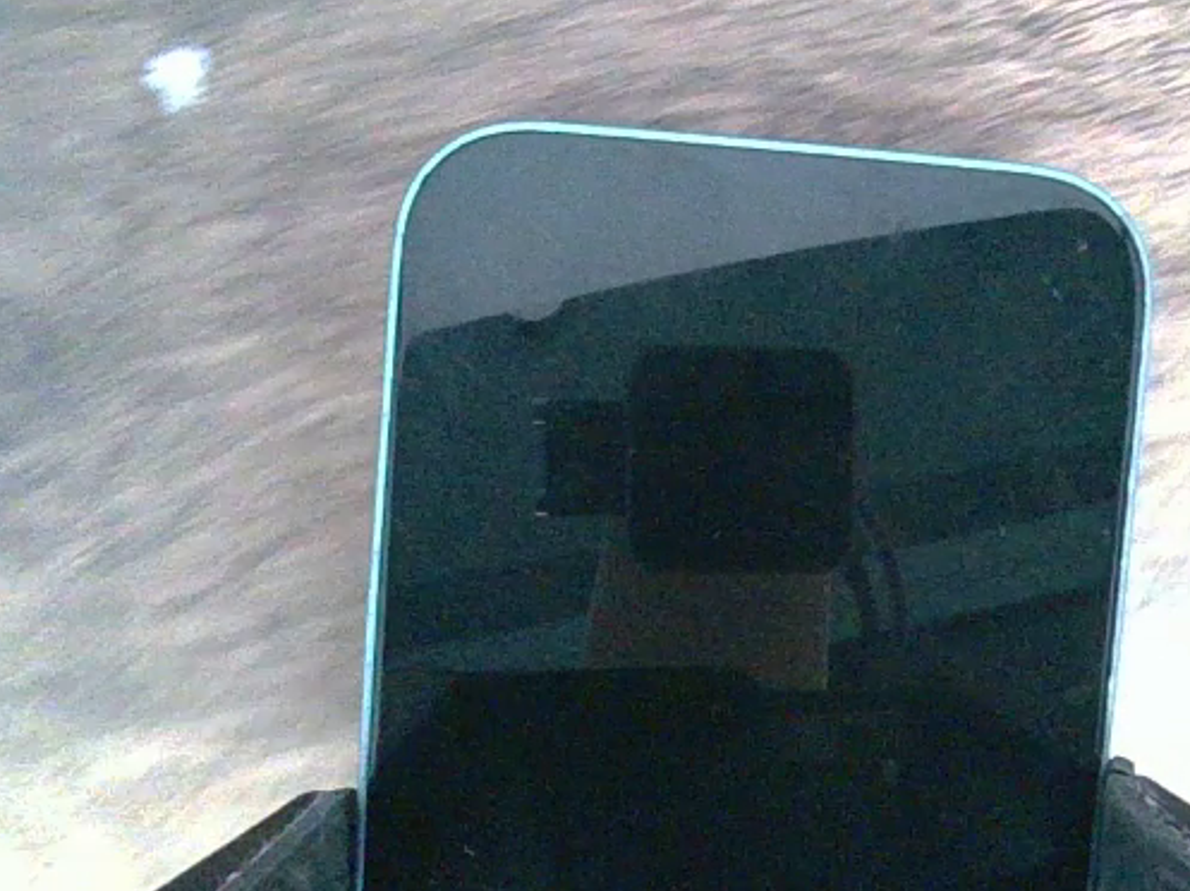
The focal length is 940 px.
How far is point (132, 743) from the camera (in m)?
0.11
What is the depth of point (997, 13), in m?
0.10
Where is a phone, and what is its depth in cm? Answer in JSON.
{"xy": [822, 415], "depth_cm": 8.8}
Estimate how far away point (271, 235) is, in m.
0.10
